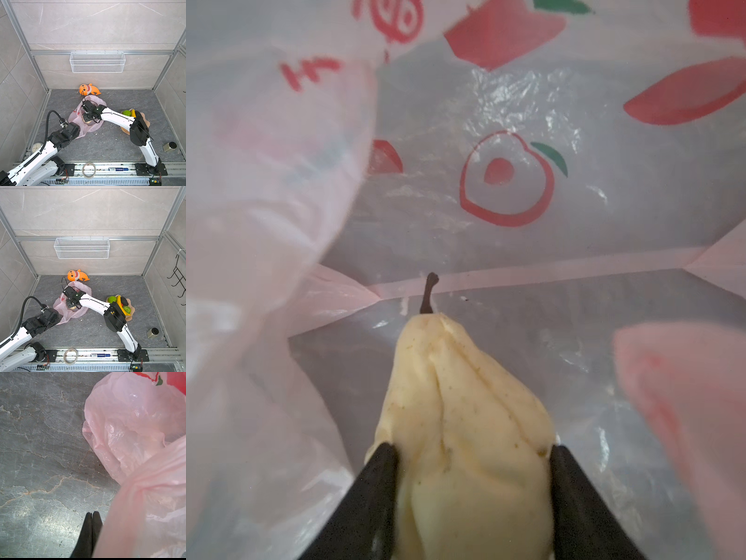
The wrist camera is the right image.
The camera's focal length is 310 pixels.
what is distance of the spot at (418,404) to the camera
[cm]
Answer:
8.9 centimetres
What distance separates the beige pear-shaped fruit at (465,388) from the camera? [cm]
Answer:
8.9 centimetres
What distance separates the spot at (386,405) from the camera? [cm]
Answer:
9.4 centimetres
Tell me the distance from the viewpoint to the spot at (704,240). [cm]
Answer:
15.5 centimetres
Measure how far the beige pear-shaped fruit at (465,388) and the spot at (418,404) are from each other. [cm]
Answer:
1.4 centimetres
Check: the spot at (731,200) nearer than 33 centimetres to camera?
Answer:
Yes
